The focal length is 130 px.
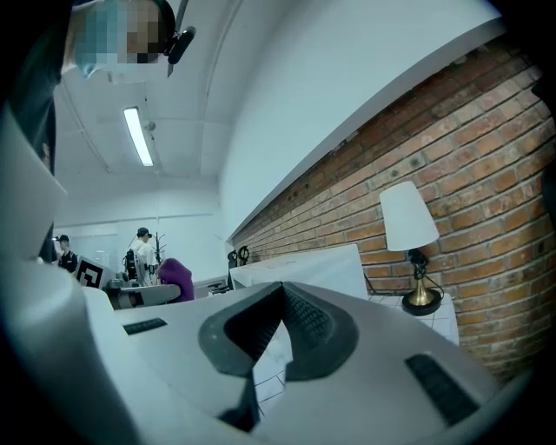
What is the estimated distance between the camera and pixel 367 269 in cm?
49.5

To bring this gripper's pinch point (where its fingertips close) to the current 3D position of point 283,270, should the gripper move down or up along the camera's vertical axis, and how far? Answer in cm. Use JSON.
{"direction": "down", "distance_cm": 4.6}

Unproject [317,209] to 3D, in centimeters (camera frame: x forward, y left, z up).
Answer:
(73.3, -21.0, 5.4)

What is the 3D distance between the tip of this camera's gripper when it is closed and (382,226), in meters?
0.53

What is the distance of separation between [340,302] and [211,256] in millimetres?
3004

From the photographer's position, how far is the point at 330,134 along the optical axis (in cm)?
45.8

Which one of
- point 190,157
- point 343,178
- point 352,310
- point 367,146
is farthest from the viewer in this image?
point 190,157

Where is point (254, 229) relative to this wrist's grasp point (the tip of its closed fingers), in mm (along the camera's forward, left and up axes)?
(1503, 323, -88)

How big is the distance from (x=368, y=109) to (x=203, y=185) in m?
3.37

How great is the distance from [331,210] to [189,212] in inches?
117.21

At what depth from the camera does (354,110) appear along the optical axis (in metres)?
0.35

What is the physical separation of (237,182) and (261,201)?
74.1 centimetres

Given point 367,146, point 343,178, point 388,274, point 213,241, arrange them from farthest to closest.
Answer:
1. point 213,241
2. point 343,178
3. point 367,146
4. point 388,274

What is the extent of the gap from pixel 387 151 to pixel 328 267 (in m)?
0.49

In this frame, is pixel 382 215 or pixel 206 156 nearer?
pixel 382 215

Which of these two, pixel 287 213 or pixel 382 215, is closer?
pixel 382 215

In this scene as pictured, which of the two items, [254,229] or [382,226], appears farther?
[254,229]

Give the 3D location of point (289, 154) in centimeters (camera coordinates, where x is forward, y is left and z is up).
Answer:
(68.0, -5.0, 35.3)

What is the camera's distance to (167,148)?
1.78 m

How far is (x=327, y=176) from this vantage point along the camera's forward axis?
651 mm

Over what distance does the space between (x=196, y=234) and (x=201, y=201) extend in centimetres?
77.1

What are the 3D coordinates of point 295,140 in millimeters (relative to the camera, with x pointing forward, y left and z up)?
(628, -79, 409)

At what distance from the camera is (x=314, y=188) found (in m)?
0.73

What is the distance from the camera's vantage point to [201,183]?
9.398 feet

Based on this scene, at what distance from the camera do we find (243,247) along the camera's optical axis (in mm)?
1572

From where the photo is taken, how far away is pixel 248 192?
1.27 m

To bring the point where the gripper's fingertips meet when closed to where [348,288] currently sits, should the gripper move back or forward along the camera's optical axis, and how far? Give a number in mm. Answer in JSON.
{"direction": "forward", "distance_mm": 188}
